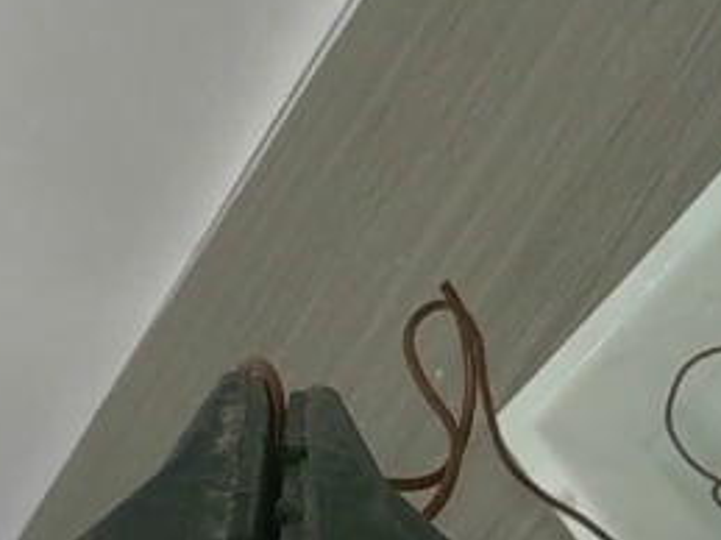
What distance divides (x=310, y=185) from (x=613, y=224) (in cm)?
15.9

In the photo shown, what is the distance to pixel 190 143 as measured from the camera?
581 mm

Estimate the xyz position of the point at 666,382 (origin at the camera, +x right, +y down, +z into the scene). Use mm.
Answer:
(96, 36, 389)

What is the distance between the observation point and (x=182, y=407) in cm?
58.8

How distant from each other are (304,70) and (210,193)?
0.255ft

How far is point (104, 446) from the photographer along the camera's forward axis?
623mm

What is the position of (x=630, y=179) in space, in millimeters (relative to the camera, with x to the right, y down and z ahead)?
(99, -34, 455)

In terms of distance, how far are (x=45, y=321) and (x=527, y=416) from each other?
30.5 centimetres

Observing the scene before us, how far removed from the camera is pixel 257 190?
58.4 centimetres

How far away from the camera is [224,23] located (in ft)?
1.805

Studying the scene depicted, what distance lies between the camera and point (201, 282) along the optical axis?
59.8cm

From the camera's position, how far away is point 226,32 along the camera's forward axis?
1.818 feet

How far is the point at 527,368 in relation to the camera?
0.467m

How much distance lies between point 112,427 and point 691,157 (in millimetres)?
331

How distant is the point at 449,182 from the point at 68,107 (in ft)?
0.563

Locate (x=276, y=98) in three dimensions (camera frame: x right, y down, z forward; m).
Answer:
(-0.042, -0.083, 0.586)

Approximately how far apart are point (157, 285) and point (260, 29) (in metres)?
0.143

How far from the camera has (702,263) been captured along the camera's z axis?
0.356 m
